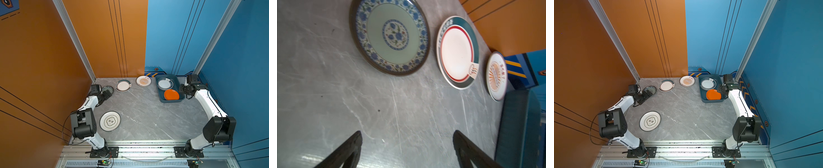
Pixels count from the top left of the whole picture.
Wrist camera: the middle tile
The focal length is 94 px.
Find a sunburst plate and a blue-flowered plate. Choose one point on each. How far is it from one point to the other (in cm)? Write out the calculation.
Sunburst plate: at (496, 75), depth ~ 38.7 cm
Blue-flowered plate: at (392, 36), depth ~ 18.3 cm
Gap in the image plane ~ 40.1 cm
Depth gap = 38.7 - 18.3 = 20.4 cm
Total distance = sqrt(gap in the image plane**2 + depth gap**2) = sqrt(40.1**2 + 20.4**2) = 45.0 cm
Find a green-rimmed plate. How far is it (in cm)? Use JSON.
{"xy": [457, 53], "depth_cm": 27.0}
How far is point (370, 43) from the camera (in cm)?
16.3
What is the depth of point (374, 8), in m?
0.165
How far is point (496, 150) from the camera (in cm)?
38.8
